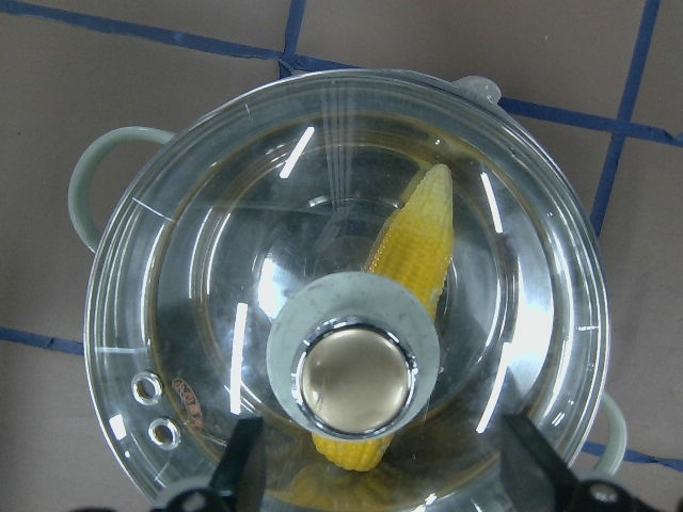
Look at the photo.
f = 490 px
Question: Does this frame include the knob? Answer yes or no.
Answer: Yes

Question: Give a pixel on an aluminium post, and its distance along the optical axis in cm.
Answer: I can't tell, because I don't see any aluminium post.

Question: What distance separates the corn from the camera?
Answer: Around 27.1 centimetres

